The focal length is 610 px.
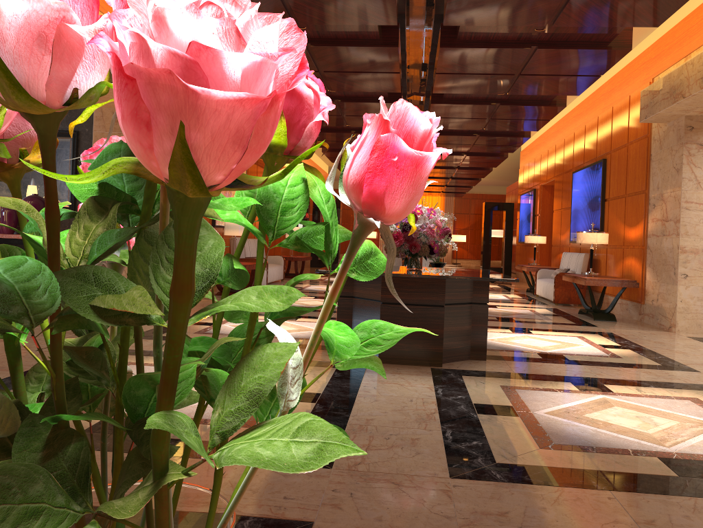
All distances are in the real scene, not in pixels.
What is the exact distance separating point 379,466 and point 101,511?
258cm

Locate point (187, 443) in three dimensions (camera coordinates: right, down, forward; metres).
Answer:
(-0.05, 0.07, 0.20)

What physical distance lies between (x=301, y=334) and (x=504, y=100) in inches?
224

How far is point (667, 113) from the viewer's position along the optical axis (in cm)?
756

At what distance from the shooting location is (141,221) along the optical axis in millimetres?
311

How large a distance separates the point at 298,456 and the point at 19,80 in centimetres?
17

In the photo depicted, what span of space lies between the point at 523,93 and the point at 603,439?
6.77 m

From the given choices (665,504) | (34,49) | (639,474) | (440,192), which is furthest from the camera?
(440,192)

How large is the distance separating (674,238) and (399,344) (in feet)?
15.7

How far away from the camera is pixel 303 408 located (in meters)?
3.54

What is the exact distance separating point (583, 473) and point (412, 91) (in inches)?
427

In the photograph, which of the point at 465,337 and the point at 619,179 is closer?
the point at 465,337

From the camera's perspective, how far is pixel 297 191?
1.24ft

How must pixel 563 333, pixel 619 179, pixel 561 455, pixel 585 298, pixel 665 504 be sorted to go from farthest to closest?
pixel 585 298 > pixel 619 179 > pixel 563 333 > pixel 561 455 > pixel 665 504

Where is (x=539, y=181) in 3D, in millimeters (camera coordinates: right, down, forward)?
(4928, -1533, 15968)

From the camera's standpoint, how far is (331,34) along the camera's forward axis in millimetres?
7074

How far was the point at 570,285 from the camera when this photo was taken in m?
10.6

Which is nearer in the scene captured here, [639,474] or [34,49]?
[34,49]

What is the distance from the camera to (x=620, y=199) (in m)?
9.73

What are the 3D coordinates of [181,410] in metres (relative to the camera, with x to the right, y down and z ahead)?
(-0.95, 0.95, 3.40)

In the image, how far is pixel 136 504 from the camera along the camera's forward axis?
9.9 inches

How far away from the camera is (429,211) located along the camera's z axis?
5.48 meters

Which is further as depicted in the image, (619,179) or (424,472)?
(619,179)
